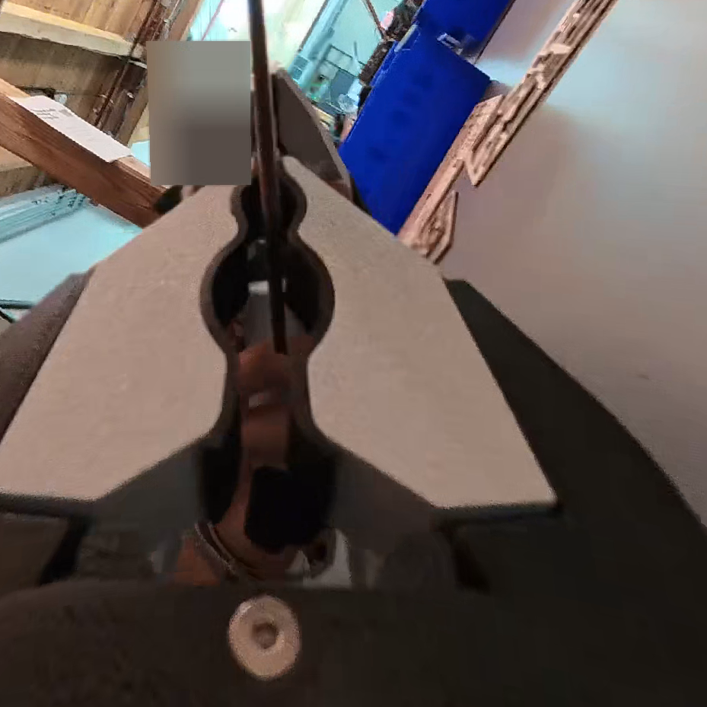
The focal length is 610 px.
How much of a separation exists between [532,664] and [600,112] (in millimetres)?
340

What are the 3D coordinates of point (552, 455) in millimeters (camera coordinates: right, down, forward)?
(21, 10, 77)

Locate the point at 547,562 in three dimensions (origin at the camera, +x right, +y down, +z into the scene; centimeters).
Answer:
(1.8, 1.8, 6.8)

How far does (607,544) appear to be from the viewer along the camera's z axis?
2.77 inches

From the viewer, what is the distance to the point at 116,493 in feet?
0.22

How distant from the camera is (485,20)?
0.82 m

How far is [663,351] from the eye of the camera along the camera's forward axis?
8.02 inches

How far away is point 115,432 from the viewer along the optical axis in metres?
0.07

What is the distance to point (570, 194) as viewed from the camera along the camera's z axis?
31.6cm

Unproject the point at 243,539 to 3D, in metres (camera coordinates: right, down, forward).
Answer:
(-0.051, 0.077, 0.294)

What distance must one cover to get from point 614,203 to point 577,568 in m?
0.24

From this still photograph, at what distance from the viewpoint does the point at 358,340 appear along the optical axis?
0.282 feet

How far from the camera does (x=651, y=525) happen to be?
7.2cm

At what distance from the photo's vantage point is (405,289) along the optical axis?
9.5 centimetres
